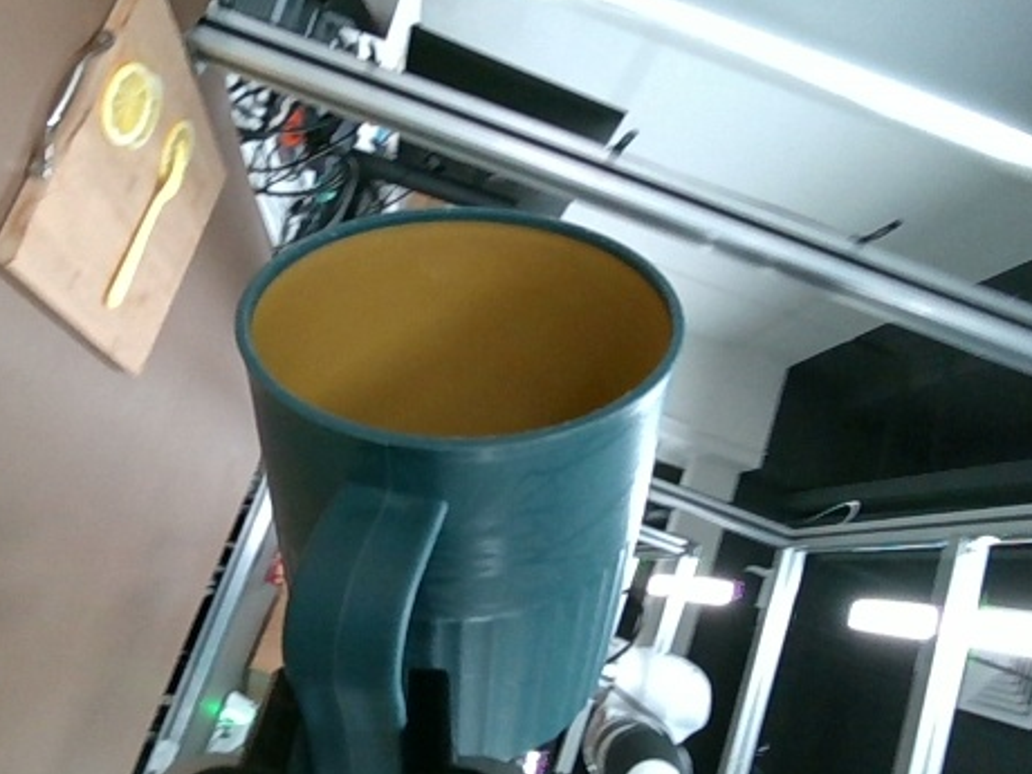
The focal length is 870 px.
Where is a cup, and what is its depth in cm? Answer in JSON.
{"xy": [463, 458], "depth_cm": 12.7}
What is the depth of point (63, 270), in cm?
64.2
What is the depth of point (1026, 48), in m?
2.73
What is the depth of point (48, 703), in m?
1.05
